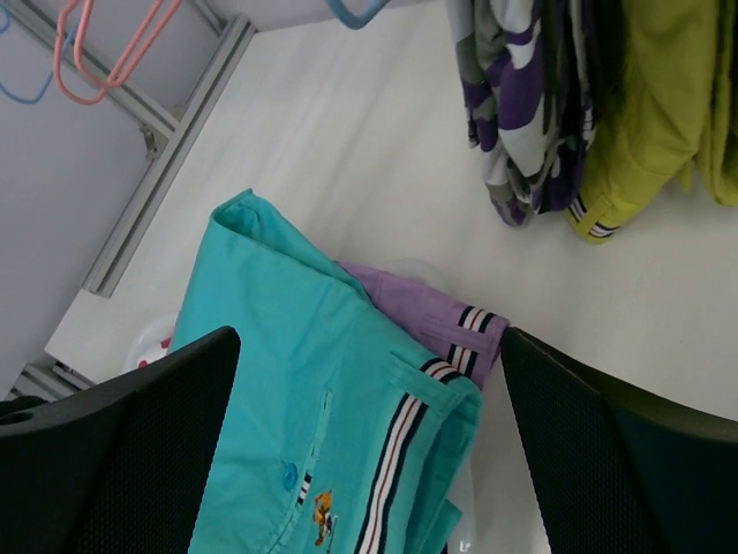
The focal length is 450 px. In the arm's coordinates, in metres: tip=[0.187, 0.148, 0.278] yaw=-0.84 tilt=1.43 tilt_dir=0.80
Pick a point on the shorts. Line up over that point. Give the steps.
Shorts: pixel (349, 426)
Going straight down, the gripper lands at: (451, 393)
Error right in the image ≈ -0.071 m
Error up in the image ≈ -0.003 m
Image right, in the arm's axes = (cos(yaw), sin(yaw)) = (cos(-0.84), sin(-0.84)) = (0.667, -0.745)
Image up, in the arm's axes = (-sin(yaw), cos(yaw)) = (0.745, 0.667)
Move = error right · image right + error up · image up = -0.071 · (0.667, -0.745) + (-0.003) · (0.745, 0.667) = (-0.050, 0.051) m
New position = tip + move = (0.187, 0.148) + (-0.050, 0.051) = (0.137, 0.199) m
Distance to move = √((-0.050)² + 0.051²) = 0.071 m
Lined up before the move (within 0.02 m)? 0.071 ≥ 0.02, so no
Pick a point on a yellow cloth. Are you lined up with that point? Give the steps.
Yellow cloth: pixel (644, 144)
Going straight down, the gripper lands at: (451, 393)
Error right in the image ≈ 0.129 m
Error up in the image ≈ 0.171 m
Image right, in the arm's axes = (cos(yaw), sin(yaw)) = (cos(-0.84), sin(-0.84)) = (0.667, -0.745)
Image up, in the arm's axes = (-sin(yaw), cos(yaw)) = (0.745, 0.667)
Move = error right · image right + error up · image up = 0.129 · (0.667, -0.745) + 0.171 · (0.745, 0.667) = (0.213, 0.018) m
New position = tip + move = (0.187, 0.148) + (0.213, 0.018) = (0.400, 0.166) m
Distance to move = √(0.213² + 0.018²) = 0.214 m
Lined up (within 0.02 m)? 0.214 ≥ 0.02, so no
